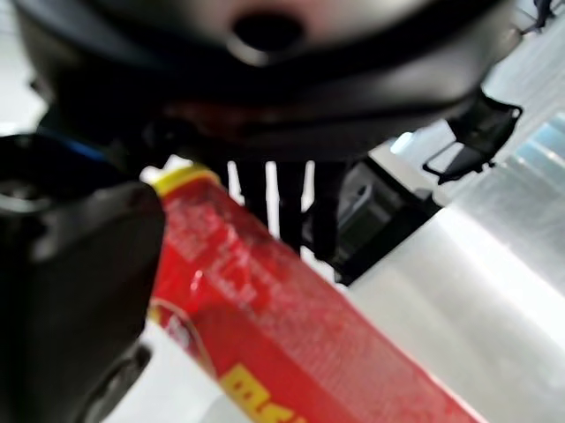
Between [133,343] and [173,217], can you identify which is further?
[173,217]

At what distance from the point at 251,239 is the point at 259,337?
0.04 metres

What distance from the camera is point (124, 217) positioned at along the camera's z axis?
0.06m

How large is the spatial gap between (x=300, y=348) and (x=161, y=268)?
0.06m

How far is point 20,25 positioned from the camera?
0.04 metres

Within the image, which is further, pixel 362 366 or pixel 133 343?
pixel 362 366

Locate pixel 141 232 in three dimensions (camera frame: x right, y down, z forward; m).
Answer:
(-0.033, 0.003, 0.063)

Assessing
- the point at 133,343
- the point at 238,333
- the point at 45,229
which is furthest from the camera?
the point at 238,333

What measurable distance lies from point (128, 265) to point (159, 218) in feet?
0.04

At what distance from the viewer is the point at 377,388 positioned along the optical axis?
10.1cm

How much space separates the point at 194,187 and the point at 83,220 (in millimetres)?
71

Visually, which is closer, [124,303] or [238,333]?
[124,303]

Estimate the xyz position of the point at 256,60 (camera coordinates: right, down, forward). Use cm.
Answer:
(-0.4, -2.8, 4.7)

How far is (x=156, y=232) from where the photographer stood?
0.07 m

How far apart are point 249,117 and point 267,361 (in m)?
0.09

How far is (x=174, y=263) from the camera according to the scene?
10.7 cm

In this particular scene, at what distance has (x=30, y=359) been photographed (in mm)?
50

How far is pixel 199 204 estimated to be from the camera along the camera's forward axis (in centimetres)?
11.8

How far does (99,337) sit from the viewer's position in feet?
0.20

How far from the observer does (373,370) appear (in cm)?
10.4

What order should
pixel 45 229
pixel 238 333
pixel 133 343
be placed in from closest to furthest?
pixel 45 229 → pixel 133 343 → pixel 238 333

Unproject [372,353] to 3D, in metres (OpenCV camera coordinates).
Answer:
(0.037, 0.054, 0.107)
